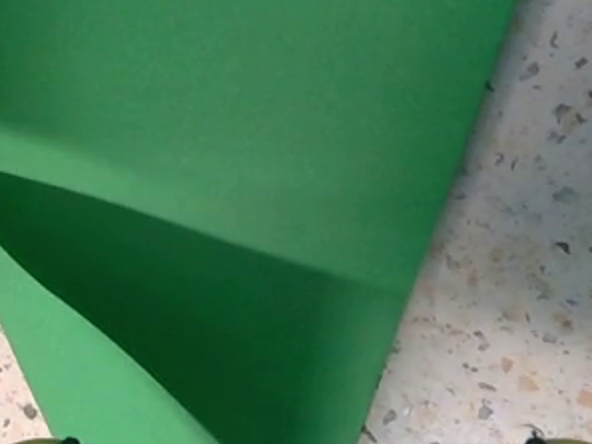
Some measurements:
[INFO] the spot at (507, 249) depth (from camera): 12.9 centimeters
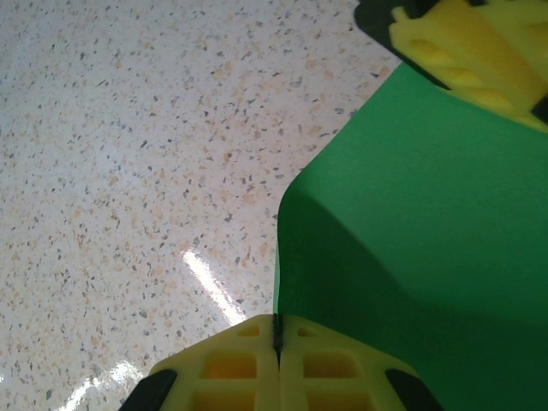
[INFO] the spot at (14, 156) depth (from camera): 19.7 centimeters
